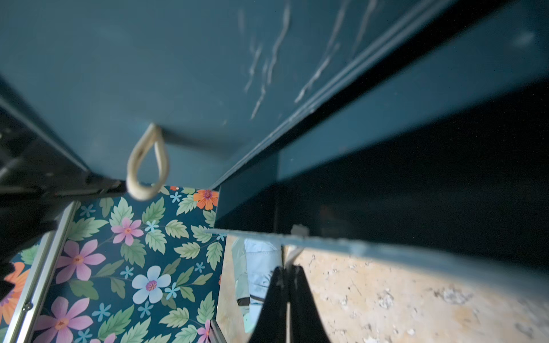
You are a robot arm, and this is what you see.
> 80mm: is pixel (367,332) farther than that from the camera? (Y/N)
Y
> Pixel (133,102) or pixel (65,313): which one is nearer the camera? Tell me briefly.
Closer: pixel (133,102)
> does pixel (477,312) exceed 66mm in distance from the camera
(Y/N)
Y
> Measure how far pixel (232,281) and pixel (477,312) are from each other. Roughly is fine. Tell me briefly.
It's about 476mm.
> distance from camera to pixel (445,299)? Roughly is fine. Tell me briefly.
138mm.
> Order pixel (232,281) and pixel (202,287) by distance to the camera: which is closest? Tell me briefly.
Pixel (232,281).
